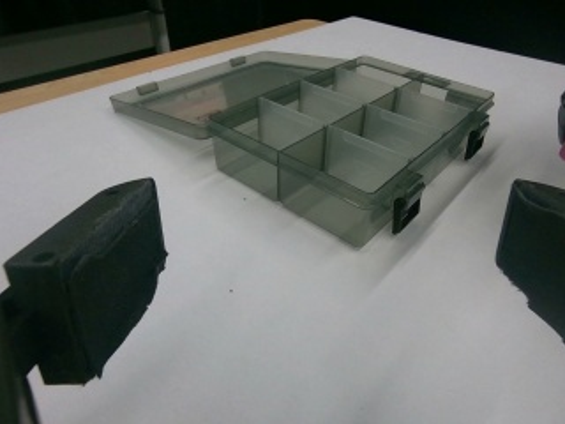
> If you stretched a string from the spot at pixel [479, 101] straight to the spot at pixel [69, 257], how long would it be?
Roughly 33.0 centimeters.
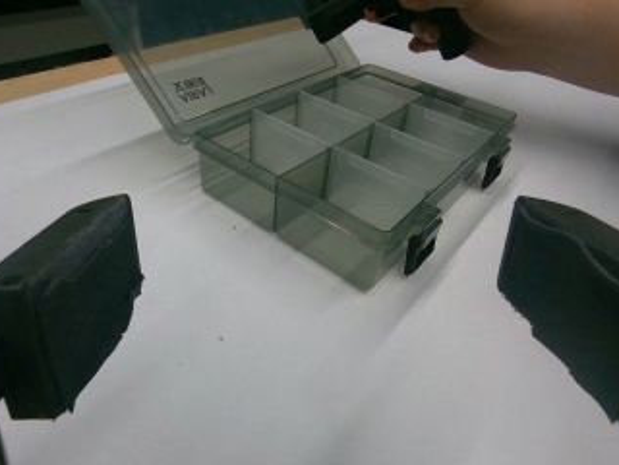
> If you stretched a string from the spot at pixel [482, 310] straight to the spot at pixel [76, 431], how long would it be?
Roughly 18.8 centimeters.
